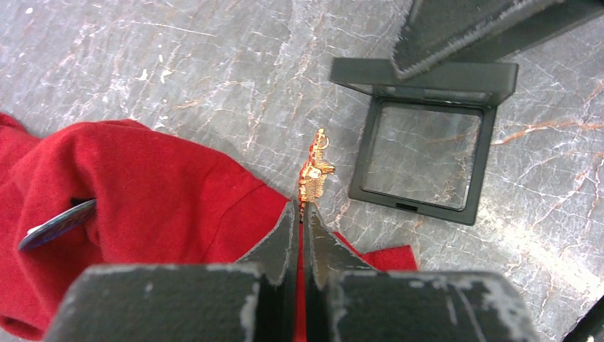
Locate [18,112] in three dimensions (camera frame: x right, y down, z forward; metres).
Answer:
(-0.301, -0.062, 0.318)

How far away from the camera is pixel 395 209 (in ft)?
0.638

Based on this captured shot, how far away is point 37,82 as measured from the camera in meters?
0.319

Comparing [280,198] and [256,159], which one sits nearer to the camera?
[280,198]

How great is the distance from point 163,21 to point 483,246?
0.317 metres

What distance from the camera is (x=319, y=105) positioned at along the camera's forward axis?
0.732 ft

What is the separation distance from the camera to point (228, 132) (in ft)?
0.789

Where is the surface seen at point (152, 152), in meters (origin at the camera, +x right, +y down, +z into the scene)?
(-0.089, -0.012, 0.177)

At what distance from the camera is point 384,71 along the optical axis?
12.0 centimetres

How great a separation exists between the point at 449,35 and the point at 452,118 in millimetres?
104

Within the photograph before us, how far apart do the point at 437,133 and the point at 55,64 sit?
37.4 centimetres

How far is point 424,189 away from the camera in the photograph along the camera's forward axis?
7.57 inches

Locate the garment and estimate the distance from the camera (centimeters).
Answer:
[142, 192], 17.0 centimeters

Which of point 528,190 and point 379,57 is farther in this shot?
point 379,57

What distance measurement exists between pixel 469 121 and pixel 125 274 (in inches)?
8.06

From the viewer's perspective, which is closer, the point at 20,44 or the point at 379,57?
the point at 379,57

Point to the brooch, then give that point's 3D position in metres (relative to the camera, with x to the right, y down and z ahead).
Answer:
(314, 167), at (0.004, -0.002, 0.148)

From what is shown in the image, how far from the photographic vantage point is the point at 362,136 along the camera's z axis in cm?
19.8

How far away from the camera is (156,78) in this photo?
27.3 centimetres
